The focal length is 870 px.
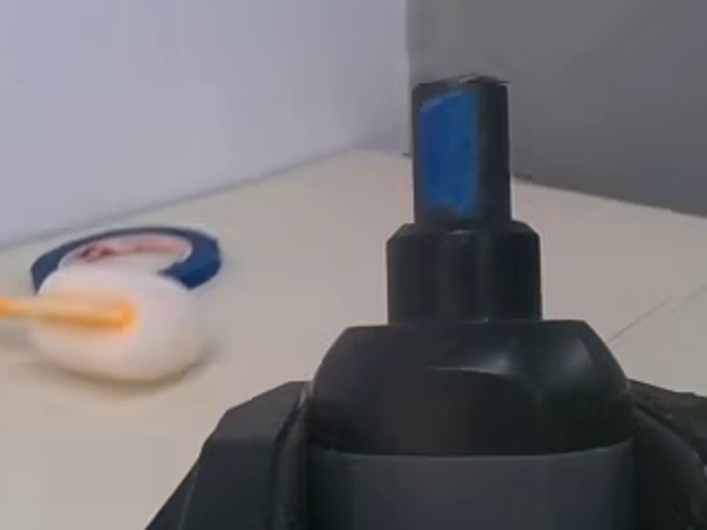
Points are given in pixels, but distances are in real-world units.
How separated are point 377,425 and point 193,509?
0.061 feet

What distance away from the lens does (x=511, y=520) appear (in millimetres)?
75

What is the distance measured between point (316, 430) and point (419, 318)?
0.61 inches

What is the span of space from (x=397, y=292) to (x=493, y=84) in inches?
0.88

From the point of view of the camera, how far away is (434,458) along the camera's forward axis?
0.076 m

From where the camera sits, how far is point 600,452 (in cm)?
7.8

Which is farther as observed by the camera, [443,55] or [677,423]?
[443,55]

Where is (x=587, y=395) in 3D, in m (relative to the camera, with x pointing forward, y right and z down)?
(0.079, 0.022, 0.012)

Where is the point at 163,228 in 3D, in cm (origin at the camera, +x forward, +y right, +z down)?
(60.5, -13.1, -2.4)

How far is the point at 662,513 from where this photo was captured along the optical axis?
3.00 inches

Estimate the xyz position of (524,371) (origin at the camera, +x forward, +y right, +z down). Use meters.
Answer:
(0.078, 0.015, 0.010)

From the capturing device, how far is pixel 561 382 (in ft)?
0.257

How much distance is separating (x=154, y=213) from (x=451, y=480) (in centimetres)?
61.0

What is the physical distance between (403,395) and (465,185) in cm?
2.1

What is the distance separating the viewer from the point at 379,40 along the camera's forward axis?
81.7 centimetres

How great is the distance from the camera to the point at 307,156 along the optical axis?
787 mm

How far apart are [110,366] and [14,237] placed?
26.3 cm

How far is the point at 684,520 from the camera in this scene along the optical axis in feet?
0.235

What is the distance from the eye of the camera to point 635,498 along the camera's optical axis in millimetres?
82

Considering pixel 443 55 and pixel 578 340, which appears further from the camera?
pixel 443 55
